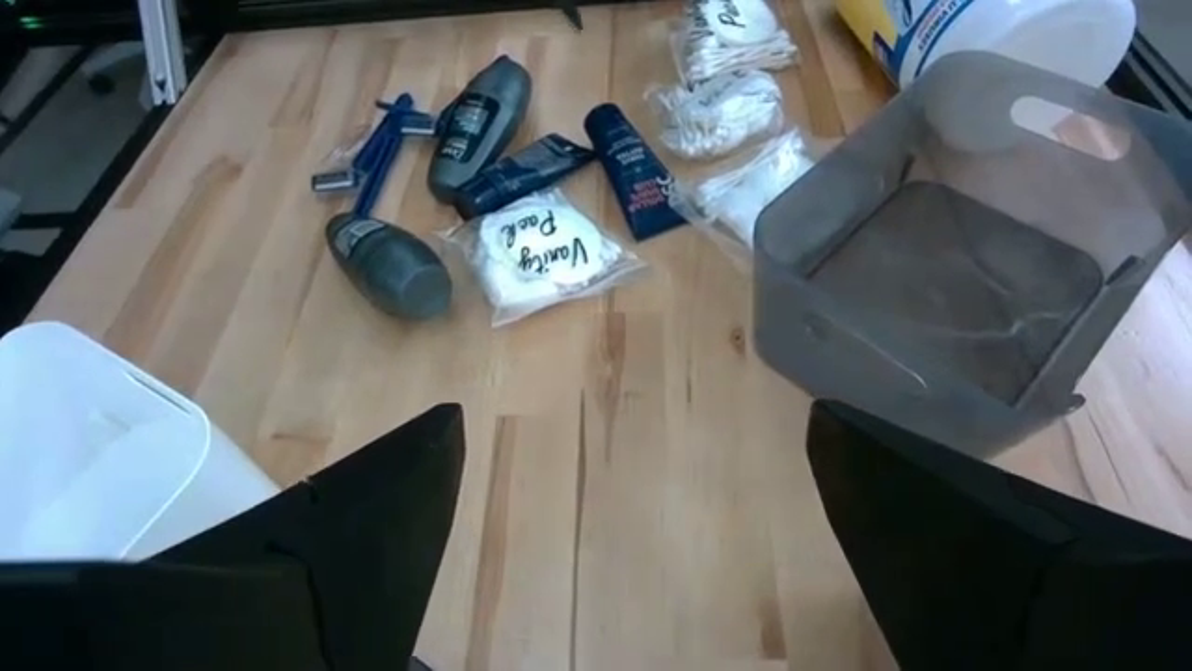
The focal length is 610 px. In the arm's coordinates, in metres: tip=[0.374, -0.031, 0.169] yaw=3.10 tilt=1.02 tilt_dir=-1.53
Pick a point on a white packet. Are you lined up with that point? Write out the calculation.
White packet: pixel (544, 260)
Where the gripper would land if lowered vertically: (674, 637)
Error right in the image ≈ -0.058 m
Error up in the image ≈ 0.189 m
Image right, in the arm's axes = (cos(yaw), sin(yaw)) = (cos(3.10), sin(3.10)) = (-0.999, 0.042)
Image up, in the arm's axes = (-sin(yaw), cos(yaw)) = (-0.042, -0.999)
Move = error right × image right + error up × image up = -0.058 × (-0.999, 0.042) + 0.189 × (-0.042, -0.999) = (0.050, -0.191) m
Goal = tip + move = (0.374, -0.031) + (0.050, -0.191) = (0.424, -0.222) m
Length of the move = √(0.050² + (-0.191)²) = 0.197 m
Lined up (within 0.02 m)? 0.197 ≥ 0.02, so no
